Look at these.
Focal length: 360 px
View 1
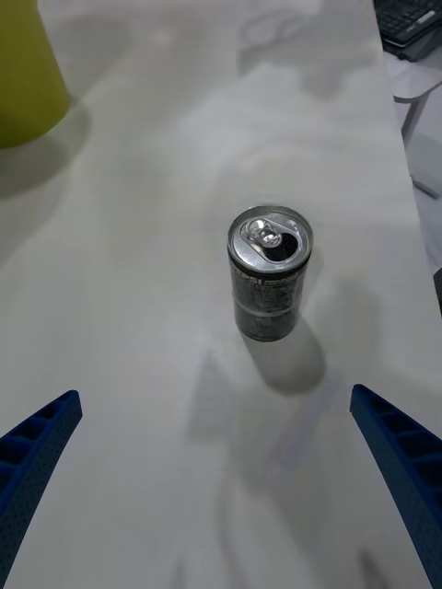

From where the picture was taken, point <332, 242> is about 34.3cm away.
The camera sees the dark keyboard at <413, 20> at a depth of 82.8cm.
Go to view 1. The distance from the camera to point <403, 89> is 77.1cm.
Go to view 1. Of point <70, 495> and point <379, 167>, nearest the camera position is point <70, 495>.
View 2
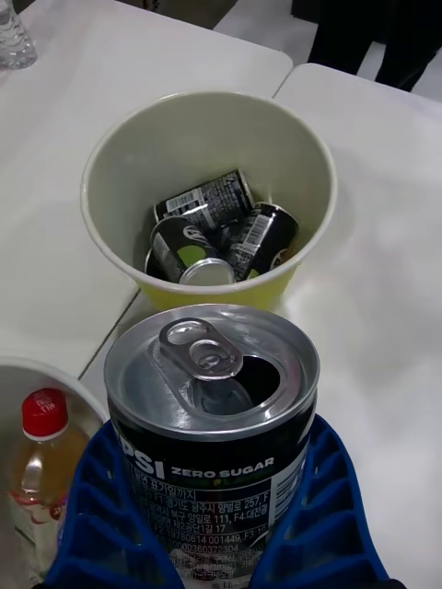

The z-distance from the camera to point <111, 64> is 70.7cm.
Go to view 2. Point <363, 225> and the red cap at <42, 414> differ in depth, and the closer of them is the red cap at <42, 414>.
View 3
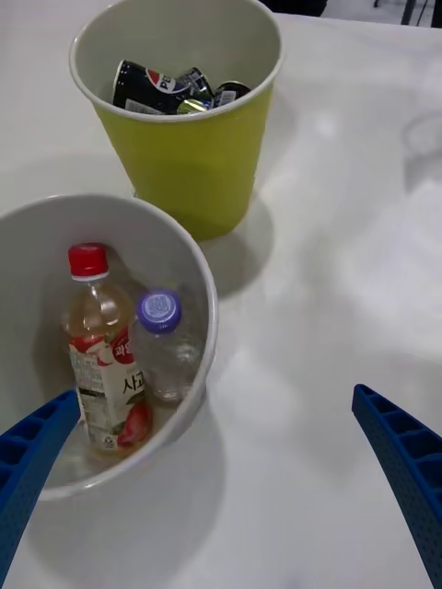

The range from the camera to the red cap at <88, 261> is 30.0cm.
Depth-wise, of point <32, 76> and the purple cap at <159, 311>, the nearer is the purple cap at <159, 311>.
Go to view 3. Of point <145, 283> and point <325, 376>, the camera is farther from point <325, 376>.
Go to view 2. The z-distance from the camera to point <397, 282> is 49.9cm.
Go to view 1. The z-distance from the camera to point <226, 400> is 27.6cm.
